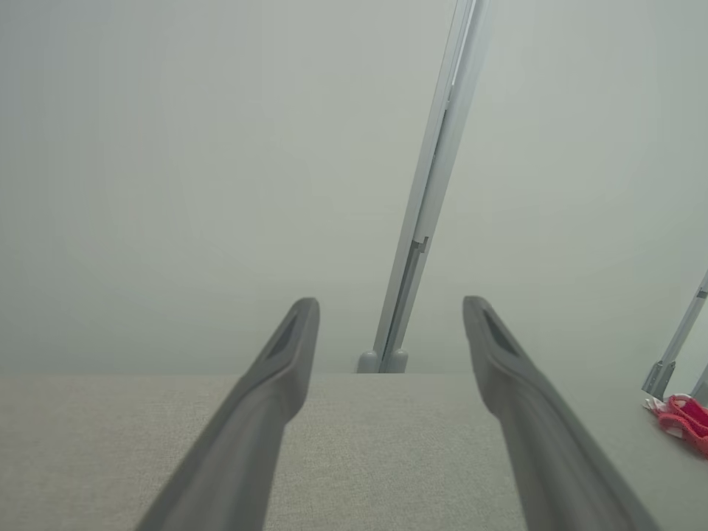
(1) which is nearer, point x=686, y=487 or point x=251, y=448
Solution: point x=251, y=448
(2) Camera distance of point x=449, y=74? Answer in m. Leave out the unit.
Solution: 0.606
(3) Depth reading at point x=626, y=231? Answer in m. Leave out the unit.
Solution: 0.815
